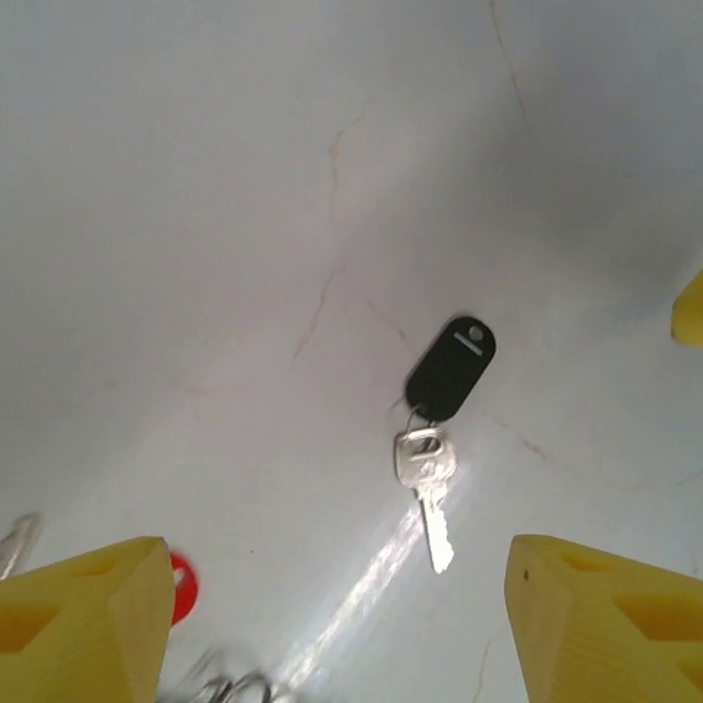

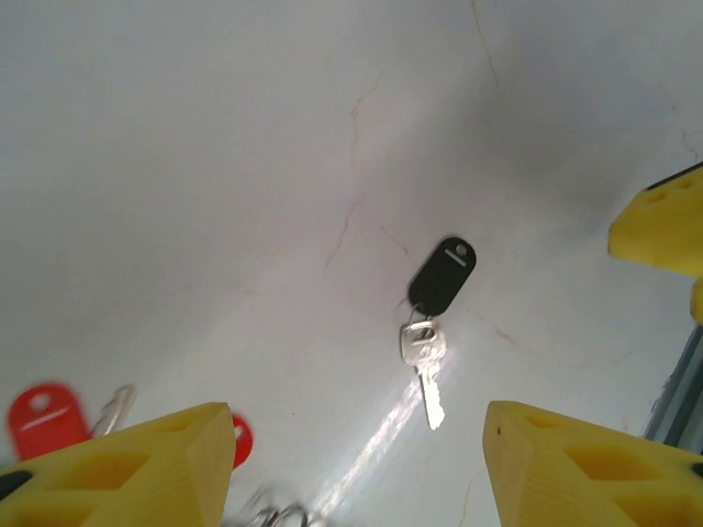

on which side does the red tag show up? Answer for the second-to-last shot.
left
